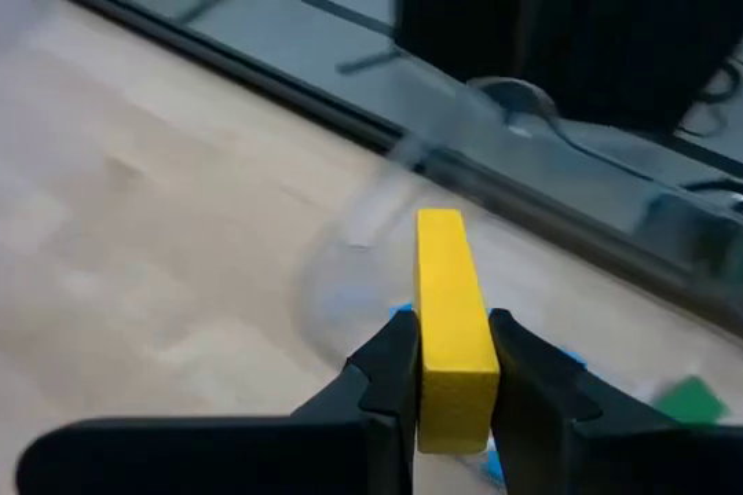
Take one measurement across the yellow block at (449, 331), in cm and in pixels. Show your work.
Real size ≈ 1.5 cm
Endpoints: (421, 332), (491, 330)
Size in the image = √((491 − 421)² + (332 − 330)²) = 70 px
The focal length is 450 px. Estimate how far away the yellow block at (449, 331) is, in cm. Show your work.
Distance = focal length × real size / size in the image = 450 × 1.5 / 70 = 9.6 cm
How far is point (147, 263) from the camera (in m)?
0.296
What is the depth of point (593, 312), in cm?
27.8
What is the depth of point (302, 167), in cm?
33.7
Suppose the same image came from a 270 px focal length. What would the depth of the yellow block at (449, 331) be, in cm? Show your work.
Distance = focal length × real size / size in the image = 270 × 1.5 / 70 = 5.8 cm
